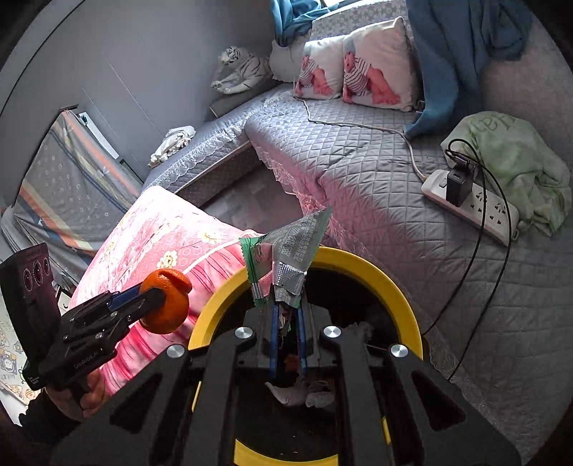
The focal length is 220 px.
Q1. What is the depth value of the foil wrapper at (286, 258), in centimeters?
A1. 11.0 cm

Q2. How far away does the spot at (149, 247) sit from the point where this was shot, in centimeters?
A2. 39.1 cm

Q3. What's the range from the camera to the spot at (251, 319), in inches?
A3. 3.7 in

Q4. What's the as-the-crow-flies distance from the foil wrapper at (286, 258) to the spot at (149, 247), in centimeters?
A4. 40.0 cm

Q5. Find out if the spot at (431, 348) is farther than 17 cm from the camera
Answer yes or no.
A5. Yes

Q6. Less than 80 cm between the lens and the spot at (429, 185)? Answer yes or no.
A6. Yes

